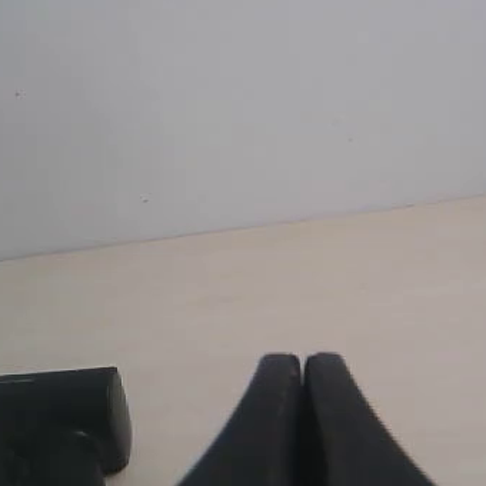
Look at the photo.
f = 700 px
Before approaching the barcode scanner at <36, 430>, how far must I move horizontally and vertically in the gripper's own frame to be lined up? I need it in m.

Left: 0.141 metres, then down: 0.179 metres.

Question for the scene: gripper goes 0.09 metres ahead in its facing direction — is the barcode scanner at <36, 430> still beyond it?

Yes.

